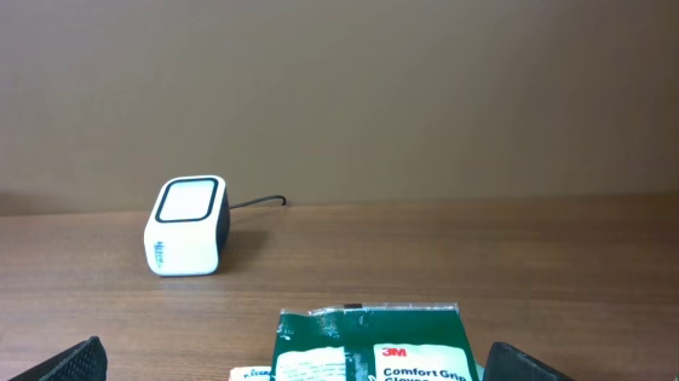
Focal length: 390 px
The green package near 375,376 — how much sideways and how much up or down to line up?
5.0 centimetres to the right, then 12.4 centimetres down
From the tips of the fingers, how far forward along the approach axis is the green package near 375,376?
roughly 11.2 centimetres
